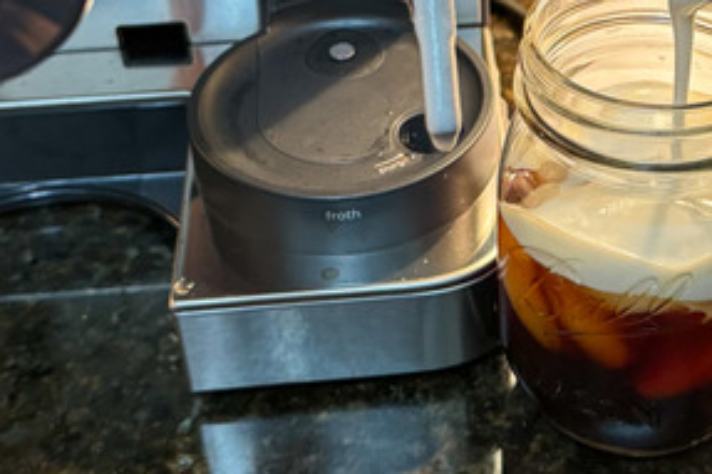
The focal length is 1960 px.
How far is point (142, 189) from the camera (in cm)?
62.9
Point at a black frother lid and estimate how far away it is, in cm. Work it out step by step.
Pixel: (333, 135)
Endpoints: (192, 142), (492, 122)
Span in pixels = sqrt((492 - 192)^2 + (142 - 122)^2) = 301 px
Real span: about 8.5 cm
Depth = focal length * real span / span in pixels = 1960 * 8.5 / 301 = 55.3 cm
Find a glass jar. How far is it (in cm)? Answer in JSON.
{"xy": [643, 212], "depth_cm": 52.4}
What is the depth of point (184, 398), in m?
0.574
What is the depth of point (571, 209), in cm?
52.8
